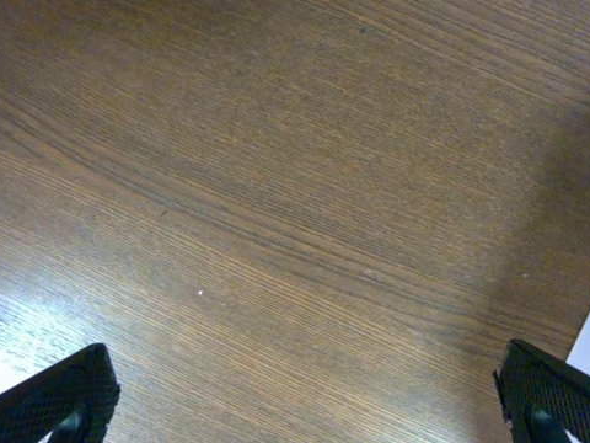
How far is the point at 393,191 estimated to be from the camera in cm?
26.2

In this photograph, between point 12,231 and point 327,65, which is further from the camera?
point 12,231

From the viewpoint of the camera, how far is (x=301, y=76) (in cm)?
27.2

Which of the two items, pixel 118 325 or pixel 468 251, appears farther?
pixel 118 325

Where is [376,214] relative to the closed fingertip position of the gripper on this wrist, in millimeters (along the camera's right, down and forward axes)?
(51, -38, 167)

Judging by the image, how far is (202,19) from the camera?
0.281m

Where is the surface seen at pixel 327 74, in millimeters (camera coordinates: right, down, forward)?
(22, -100, 270)

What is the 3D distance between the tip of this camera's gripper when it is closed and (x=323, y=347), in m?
0.176

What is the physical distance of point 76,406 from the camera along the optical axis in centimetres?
8.2

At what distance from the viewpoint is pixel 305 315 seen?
26.6cm

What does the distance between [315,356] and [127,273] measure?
0.141 metres

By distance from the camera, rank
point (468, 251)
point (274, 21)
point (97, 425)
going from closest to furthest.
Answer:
point (97, 425), point (468, 251), point (274, 21)

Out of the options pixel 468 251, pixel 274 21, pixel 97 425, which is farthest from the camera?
pixel 274 21

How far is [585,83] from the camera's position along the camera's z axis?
0.251m

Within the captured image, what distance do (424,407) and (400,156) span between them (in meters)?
0.165

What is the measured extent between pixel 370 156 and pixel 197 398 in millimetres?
200

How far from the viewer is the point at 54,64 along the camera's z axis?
291mm

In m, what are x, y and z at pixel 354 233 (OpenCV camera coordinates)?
(0.040, 0.008, 0.264)

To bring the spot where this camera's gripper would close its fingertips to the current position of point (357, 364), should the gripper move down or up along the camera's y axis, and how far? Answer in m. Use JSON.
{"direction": "down", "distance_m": 0.060}

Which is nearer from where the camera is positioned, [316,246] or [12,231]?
[316,246]

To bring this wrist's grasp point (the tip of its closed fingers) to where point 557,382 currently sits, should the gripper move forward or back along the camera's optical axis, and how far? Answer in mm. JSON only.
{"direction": "back", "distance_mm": 23}

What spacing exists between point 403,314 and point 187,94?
0.210 meters

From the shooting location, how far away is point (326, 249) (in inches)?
10.45

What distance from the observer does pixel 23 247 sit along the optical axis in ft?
0.948

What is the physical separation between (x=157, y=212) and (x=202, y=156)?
49mm

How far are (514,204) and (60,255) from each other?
0.311 meters

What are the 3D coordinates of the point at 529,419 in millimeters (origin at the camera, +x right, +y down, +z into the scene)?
(50, 42, 82)
